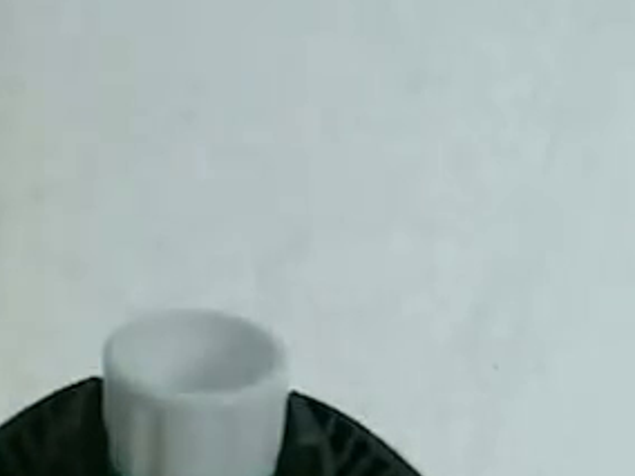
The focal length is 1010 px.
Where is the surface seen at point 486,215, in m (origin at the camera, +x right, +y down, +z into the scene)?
(0.047, -0.006, 0.295)

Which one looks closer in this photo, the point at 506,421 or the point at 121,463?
the point at 121,463

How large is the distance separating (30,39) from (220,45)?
52 mm

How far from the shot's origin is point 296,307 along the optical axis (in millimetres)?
287

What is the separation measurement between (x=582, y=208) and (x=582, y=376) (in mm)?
48

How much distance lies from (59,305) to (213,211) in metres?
0.051

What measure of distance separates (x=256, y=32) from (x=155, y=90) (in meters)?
0.032

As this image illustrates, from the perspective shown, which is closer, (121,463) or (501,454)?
(121,463)

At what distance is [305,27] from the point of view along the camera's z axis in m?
0.283

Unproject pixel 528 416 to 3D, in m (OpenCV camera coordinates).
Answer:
(0.060, 0.052, 0.299)

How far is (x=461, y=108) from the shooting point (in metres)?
0.292

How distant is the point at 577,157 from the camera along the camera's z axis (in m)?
0.298

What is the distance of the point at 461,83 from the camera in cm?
29.1

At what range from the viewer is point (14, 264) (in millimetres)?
273

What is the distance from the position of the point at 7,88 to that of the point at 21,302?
5.9 cm

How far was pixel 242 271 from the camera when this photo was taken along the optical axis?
28.3 centimetres

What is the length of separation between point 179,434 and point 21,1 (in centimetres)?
18.5

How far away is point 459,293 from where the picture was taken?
11.59 inches

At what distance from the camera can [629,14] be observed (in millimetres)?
299

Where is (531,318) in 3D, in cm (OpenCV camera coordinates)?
(6.0, 2.3, 29.8)

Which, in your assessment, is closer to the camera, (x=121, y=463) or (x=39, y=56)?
(x=121, y=463)
